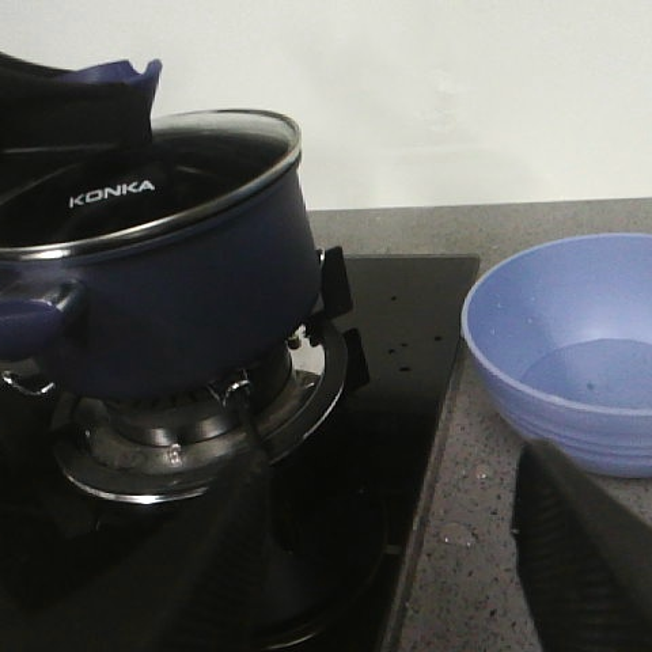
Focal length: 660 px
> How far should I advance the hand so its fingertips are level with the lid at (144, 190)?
196 mm
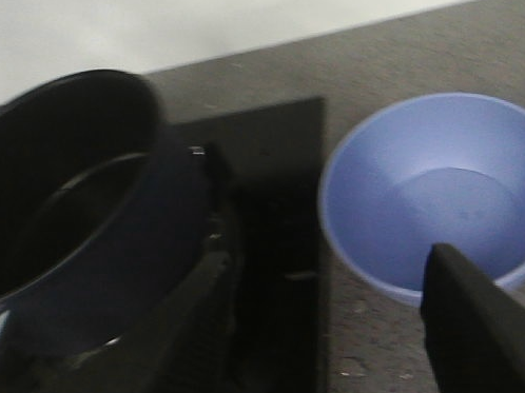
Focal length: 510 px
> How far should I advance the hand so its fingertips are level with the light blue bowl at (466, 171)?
250 mm
